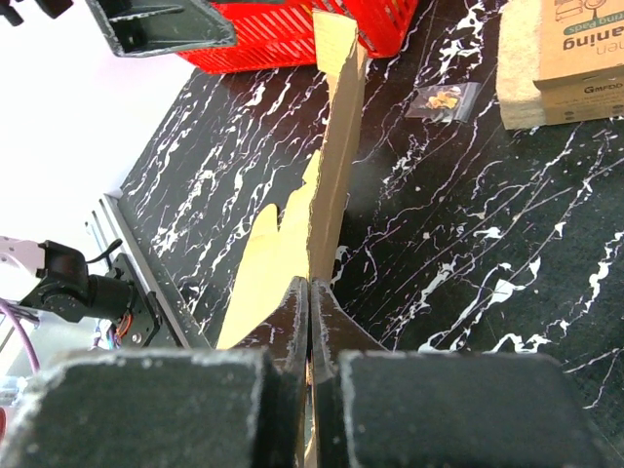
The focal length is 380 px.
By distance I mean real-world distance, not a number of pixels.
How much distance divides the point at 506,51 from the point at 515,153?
0.266 ft

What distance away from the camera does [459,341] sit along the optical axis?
300mm

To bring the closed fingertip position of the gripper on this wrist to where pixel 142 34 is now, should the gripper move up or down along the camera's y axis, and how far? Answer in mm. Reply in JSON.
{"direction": "up", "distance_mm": 155}

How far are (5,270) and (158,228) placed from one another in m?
0.218

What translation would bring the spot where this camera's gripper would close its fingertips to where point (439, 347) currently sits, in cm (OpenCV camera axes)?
(10.1, 6.9, 15.8)

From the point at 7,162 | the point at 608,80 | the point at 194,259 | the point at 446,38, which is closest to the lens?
the point at 608,80

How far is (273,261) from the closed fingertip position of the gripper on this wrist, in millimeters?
285

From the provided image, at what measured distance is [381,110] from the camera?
0.420 meters

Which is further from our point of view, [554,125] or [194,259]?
[194,259]

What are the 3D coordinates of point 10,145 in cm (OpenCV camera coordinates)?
(-53.0, -16.0, 65.5)

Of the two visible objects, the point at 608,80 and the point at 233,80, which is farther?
the point at 233,80

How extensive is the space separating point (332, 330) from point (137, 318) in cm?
54.8

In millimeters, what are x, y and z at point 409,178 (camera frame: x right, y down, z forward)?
(92, -58, 372)

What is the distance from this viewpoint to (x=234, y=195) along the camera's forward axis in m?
0.530

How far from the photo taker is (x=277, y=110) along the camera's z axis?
53.0cm

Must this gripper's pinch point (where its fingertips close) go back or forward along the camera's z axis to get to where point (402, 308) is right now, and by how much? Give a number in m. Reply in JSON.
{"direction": "forward", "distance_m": 0.187}

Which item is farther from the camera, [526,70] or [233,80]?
[233,80]

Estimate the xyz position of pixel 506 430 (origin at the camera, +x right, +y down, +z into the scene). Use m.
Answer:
(0.015, 0.015, 0.030)

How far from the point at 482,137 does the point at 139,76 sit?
2.075ft

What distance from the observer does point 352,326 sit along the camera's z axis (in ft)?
0.311

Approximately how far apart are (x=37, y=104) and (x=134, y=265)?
0.325m

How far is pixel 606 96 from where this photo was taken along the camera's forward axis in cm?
25.9

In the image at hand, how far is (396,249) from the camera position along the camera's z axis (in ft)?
1.173

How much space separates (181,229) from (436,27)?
433 millimetres

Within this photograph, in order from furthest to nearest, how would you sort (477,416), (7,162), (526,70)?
(7,162) > (526,70) > (477,416)

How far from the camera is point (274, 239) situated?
17.47 inches

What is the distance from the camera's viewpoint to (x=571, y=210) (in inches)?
11.08
